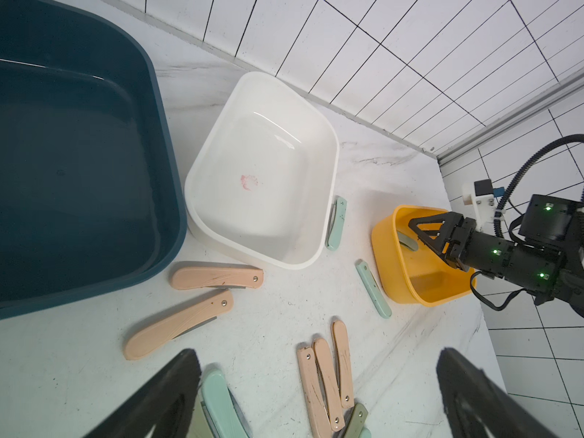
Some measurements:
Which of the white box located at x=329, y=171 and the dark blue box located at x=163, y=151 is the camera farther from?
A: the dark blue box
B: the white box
B: the white box
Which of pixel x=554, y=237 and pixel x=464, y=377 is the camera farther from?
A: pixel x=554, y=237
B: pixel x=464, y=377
A: pixel x=554, y=237
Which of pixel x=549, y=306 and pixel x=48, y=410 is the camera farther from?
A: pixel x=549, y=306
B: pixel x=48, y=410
A: pixel x=549, y=306
